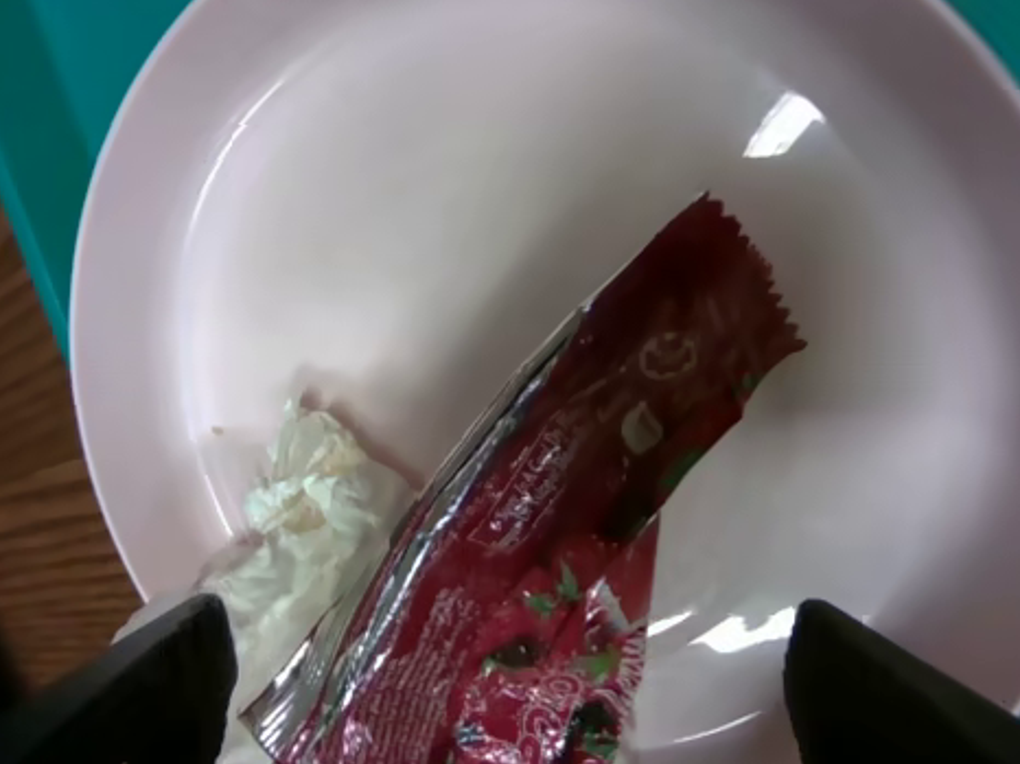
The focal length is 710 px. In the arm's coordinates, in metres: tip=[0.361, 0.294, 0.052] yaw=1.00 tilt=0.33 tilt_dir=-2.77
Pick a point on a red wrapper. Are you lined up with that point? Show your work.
Red wrapper: at (480, 681)
Going straight down, the gripper lands at: (542, 558)
Gap right in the image ≈ -0.010 m
Gap up in the image ≈ -0.025 m
Image right, in the arm's axes = (cos(yaw), sin(yaw)) = (cos(1.00), sin(1.00)) = (0.540, 0.841)
Image up, in the arm's axes = (-sin(yaw), cos(yaw)) = (-0.841, 0.540)
Move = gap right × image right + gap up × image up = -0.010 × (0.540, 0.841) + (-0.025) × (-0.841, 0.540) = (0.016, -0.022) m
Goal = tip + move = (0.361, 0.294) + (0.016, -0.022) = (0.377, 0.272) m
Distance to move = √(0.016² + (-0.022)²) = 0.027 m
Lined up (within 0.02 m)? 0.027 ≥ 0.02, so no
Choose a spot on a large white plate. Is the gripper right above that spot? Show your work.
Large white plate: at (403, 152)
Going straight down, the gripper lands at: (542, 558)
Gap right in the image ≈ -0.036 m
Gap up in the image ≈ 0.066 m
Image right, in the arm's axes = (cos(yaw), sin(yaw)) = (cos(1.00), sin(1.00)) = (0.540, 0.841)
Image up, in the arm's axes = (-sin(yaw), cos(yaw)) = (-0.841, 0.540)
Move = gap right × image right + gap up × image up = -0.036 × (0.540, 0.841) + 0.066 × (-0.841, 0.540) = (-0.075, 0.005) m
Goal = tip + move = (0.361, 0.294) + (-0.075, 0.005) = (0.286, 0.299) m
Distance to move = √((-0.075)² + 0.005²) = 0.075 m
Lined up (within 0.02 m)? 0.075 ≥ 0.02, so no
